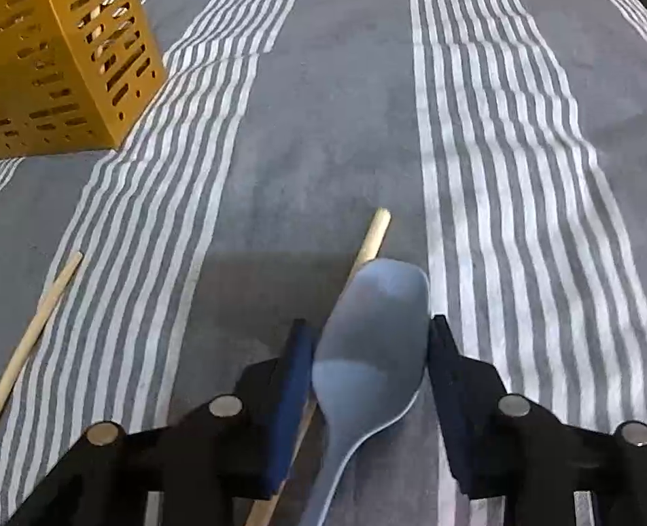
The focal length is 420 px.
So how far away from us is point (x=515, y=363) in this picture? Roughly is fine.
In this image, the depth of point (x=515, y=363) is roughly 0.12 metres.
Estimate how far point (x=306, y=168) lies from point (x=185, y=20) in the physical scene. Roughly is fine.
A straight line from point (x=185, y=20) to point (x=306, y=168) would be 0.22 metres long.
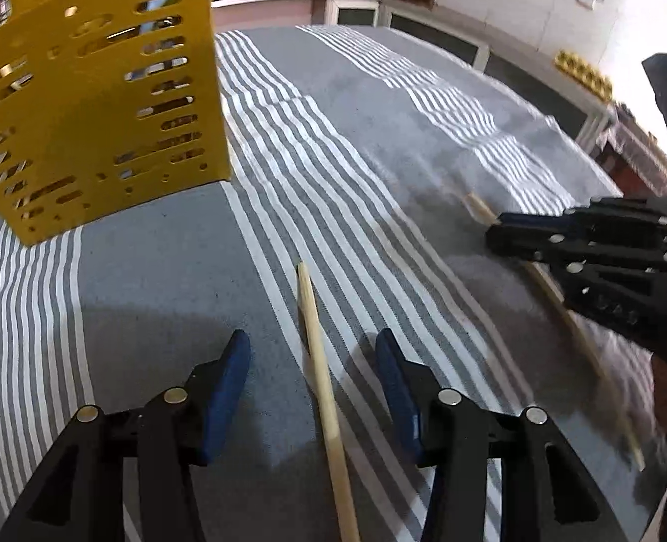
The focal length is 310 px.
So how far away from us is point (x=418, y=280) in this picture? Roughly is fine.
In this image, the depth of point (x=418, y=280) is roughly 0.14 metres.
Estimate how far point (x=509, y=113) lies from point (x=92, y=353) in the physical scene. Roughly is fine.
A straight line from point (x=92, y=353) to point (x=509, y=113) would be 0.40 metres long.
